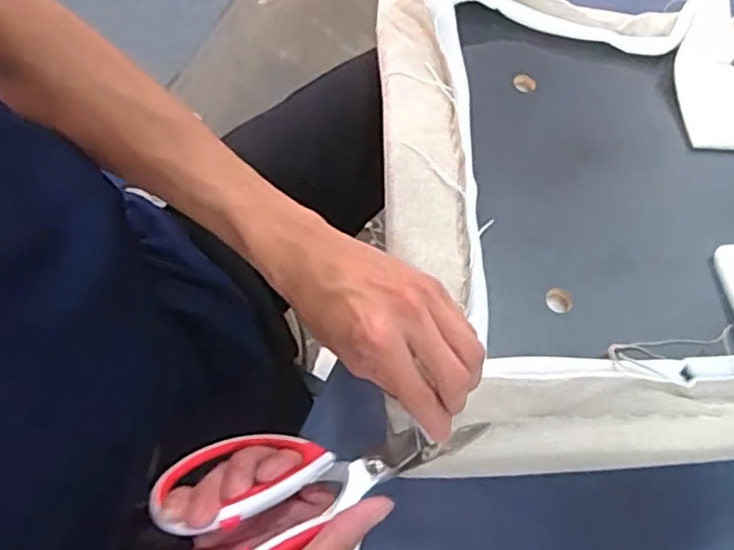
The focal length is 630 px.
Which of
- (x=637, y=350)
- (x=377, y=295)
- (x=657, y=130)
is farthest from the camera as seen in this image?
(x=657, y=130)

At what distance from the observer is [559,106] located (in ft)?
1.811

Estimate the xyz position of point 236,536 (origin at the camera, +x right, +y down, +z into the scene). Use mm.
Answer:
(-70, 149, 383)

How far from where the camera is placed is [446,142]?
1.680 feet

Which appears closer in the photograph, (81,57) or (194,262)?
(81,57)

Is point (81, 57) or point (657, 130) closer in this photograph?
point (81, 57)

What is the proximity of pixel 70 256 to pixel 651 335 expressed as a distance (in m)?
0.375

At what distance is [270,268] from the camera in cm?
38.4

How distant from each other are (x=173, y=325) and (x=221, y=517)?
0.147 metres

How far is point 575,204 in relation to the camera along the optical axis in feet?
1.650

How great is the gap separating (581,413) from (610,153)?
247 millimetres

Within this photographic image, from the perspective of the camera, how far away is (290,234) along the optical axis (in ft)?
1.275

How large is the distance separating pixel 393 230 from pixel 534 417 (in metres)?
0.171

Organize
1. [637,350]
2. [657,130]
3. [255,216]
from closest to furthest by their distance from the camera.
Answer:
[255,216] → [637,350] → [657,130]

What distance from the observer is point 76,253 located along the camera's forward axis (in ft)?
1.204

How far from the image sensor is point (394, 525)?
57.7 cm

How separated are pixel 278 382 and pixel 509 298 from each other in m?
0.195

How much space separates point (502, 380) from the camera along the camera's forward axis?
39.7 cm

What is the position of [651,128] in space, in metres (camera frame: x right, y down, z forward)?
(0.268, -0.138, 0.555)

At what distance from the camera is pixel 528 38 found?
1.925 ft

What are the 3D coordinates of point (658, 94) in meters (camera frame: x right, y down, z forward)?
(0.283, -0.176, 0.572)

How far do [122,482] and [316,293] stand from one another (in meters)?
0.166
